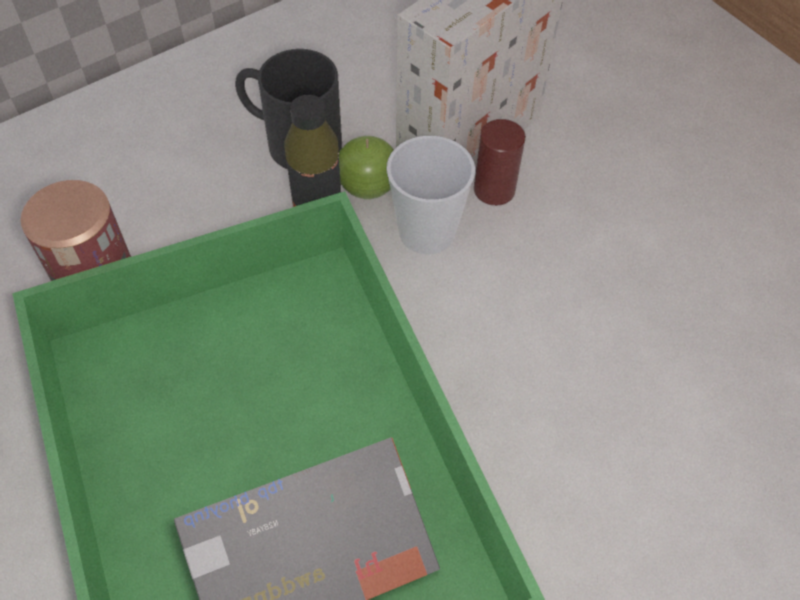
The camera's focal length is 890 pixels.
1. How much distance separates the camera from the cylinder at [499, 161]?
[1] 20.5 in
[2] 33.5 in
2
2. Give me the range from the camera to the mug at [287, 85].
[1] 36.3 in
[2] 65.6 in
1
3. depth from camera for pixel [580, 210]
[1] 35.7 in
[2] 12.6 in
[3] 7.5 in
[4] 21.2 in
1
4. whether the box at [471, 66] is farther from the viewer than pixel [286, 513]
[1] Yes
[2] No
1
5. What distance is there between the cylinder at [499, 161] and pixel [31, 266]?
[1] 38.6 in
[2] 18.2 in
2
